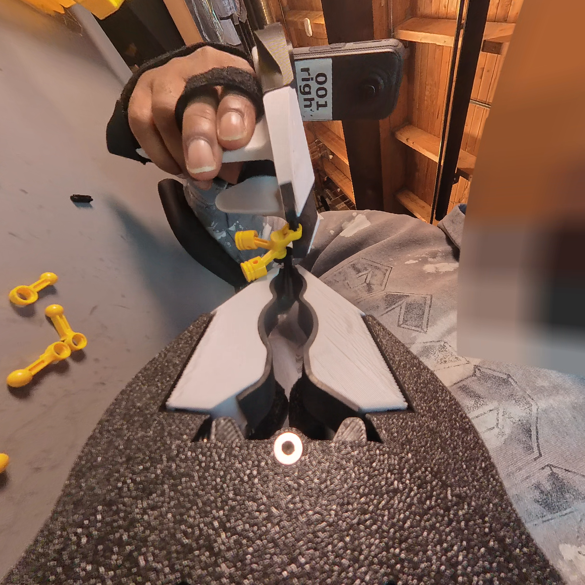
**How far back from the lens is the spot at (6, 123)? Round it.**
5 inches.

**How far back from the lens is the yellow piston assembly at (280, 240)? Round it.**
5 inches.

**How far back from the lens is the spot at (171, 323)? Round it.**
8 inches.

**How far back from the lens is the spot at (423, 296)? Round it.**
11 inches.

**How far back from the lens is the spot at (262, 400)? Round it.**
3 inches.

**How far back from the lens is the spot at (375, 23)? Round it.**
116 inches.

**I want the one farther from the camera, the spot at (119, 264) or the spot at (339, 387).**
The spot at (119, 264).

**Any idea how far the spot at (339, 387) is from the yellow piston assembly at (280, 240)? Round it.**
3 inches.

